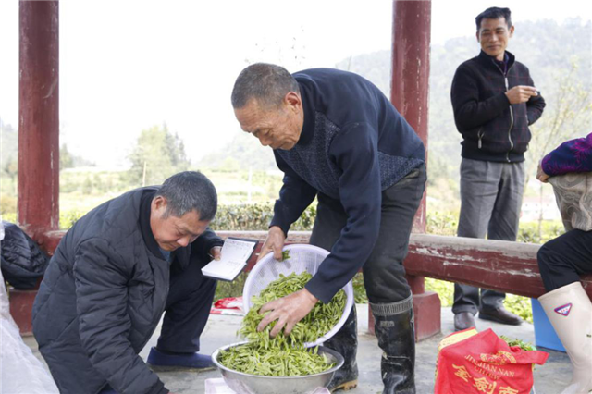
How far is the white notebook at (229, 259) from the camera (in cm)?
315.2
